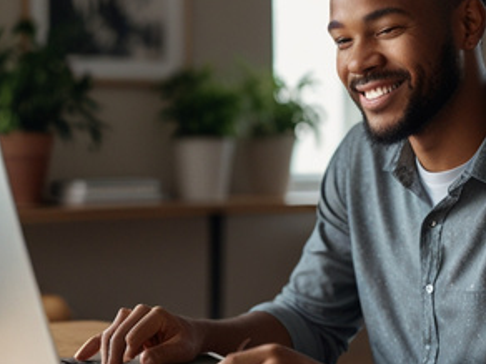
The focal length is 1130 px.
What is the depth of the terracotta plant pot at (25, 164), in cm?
366.8
